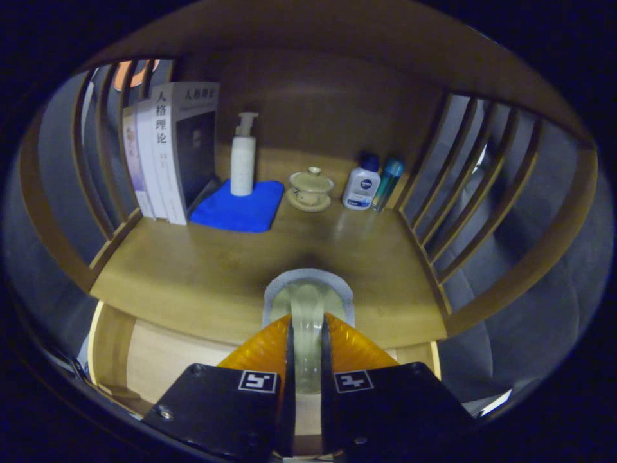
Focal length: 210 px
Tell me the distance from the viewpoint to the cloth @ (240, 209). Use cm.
Approx. 33.5 cm
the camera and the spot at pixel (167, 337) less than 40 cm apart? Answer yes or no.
Yes
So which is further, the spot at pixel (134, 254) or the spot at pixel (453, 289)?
The spot at pixel (453, 289)
